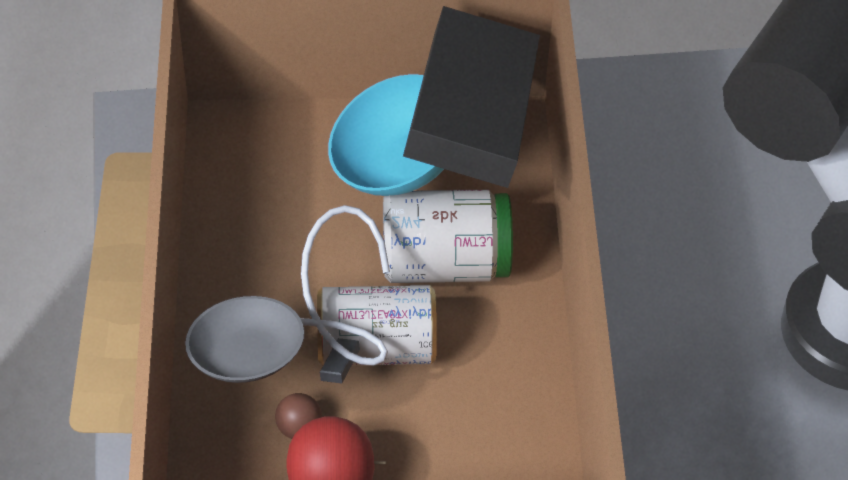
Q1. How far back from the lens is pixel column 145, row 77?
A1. 3.0 meters

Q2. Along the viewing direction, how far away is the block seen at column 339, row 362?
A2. 1.7 meters

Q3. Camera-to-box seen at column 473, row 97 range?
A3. 1.8 meters

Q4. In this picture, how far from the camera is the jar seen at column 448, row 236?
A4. 1.8 meters

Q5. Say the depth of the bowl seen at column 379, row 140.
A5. 1.9 meters

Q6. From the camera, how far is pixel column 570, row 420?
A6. 1.8 meters

